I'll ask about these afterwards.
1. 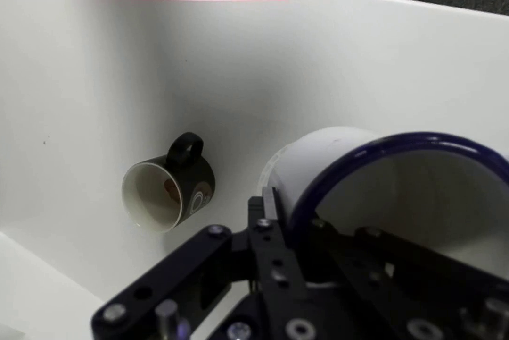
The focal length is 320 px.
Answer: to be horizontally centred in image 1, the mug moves right.
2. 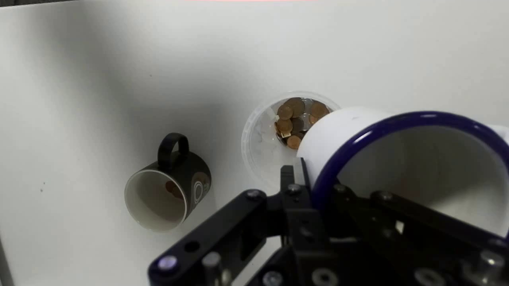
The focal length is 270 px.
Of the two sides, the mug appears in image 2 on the right.
